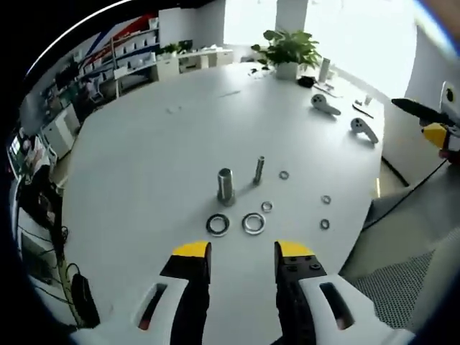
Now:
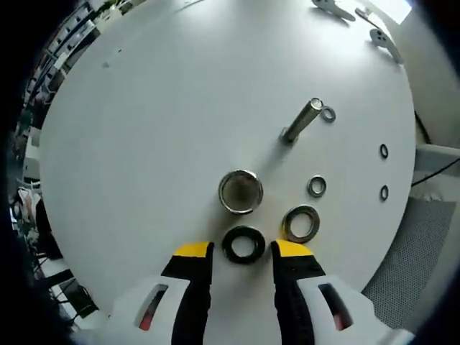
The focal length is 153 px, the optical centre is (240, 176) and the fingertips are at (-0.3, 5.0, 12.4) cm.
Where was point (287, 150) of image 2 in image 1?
[253, 187]
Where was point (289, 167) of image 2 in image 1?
[253, 195]
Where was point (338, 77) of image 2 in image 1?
[308, 153]
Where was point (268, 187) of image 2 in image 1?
[239, 202]
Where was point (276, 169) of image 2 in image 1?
[245, 195]
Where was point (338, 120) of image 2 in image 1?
[290, 179]
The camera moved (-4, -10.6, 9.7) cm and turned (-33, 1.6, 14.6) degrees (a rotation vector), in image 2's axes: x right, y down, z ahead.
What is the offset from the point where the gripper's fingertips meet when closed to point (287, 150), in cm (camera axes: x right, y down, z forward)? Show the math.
Same point in image 1: (253, 187)
Lens distortion: small
Corrected for the turn = (253, 187) rotated by (33, -1.6, -14.6) degrees = (240, 89)
Disparity in y = 89 − 150 = -61 px
Pixels from centre = 89 − 176 = -87 px
Depth = (focal length × move down − pixels from centre × move ahead) / disparity = (153 × (-10.6) − (-87) × 9.7) / (-61) = (-1621.8 − (-843.9)) / (-61) = -777.9 / (-61) = 12.8 cm
Right of the camera = (x − centre x) × depth / focal length = (287 − 240) × 12.8 / 153 = 3.9 cm
Down from the camera = (y − centre y) × depth / focal length = (150 − 176) × 12.8 / 153 = -2.2 cm
From the fingertips = (right, down, depth) − fingertips = (3.9, -2.2, 12.8) − (-0.3, 5.0, 12.4) = (4.2, -7.2, 0.4) cm
Between the fingers? no
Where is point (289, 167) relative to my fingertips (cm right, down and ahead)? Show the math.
Same point in image 1: (253, 195)
Lens distortion: small
Corrected for the turn = (253, 195) rotated by (33, -1.6, -14.6) degrees = (242, 99)
Disparity in y = 99 − 167 = -68 px
Pixels from centre = 99 − 176 = -77 px
Depth = (focal length × move down − pixels from centre × move ahead) / disparity = (153 × (-10.6) − (-77) × 9.7) / (-68) = (-1621.8 − (-746.9)) / (-68) = -874.9 / (-68) = 12.9 cm
Right of the camera = (x − centre x) × depth / focal length = (289 − 240) × 12.9 / 153 = 4.1 cm
Down from the camera = (y − centre y) × depth / focal length = (167 − 176) × 12.9 / 153 = -0.8 cm
From the fingertips = (right, down, depth) − fingertips = (4.1, -0.8, 12.9) − (-0.3, 5.0, 12.4) = (4.4, -5.8, 0.5) cm
Between the fingers? no
